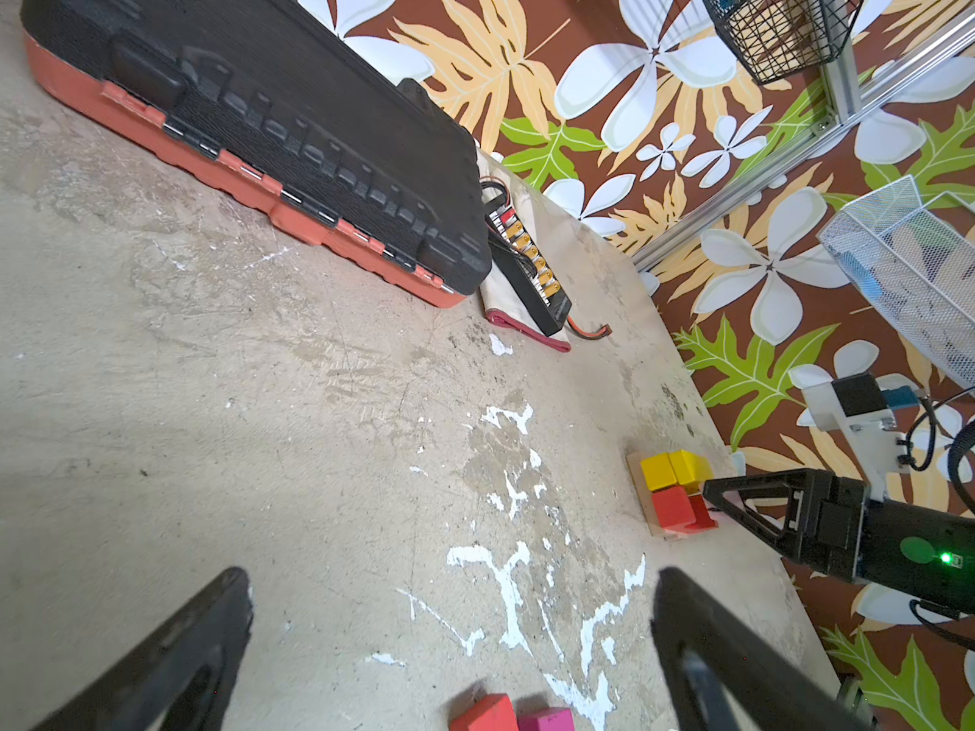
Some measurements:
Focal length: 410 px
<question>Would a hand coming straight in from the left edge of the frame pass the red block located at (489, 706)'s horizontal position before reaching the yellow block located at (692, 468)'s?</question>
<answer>yes</answer>
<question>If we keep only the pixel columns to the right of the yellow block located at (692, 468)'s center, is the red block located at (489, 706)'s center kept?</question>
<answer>no</answer>
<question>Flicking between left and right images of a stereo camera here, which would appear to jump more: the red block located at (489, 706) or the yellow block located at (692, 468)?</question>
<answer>the red block</answer>
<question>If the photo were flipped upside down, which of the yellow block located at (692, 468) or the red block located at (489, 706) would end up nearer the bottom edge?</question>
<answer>the yellow block</answer>
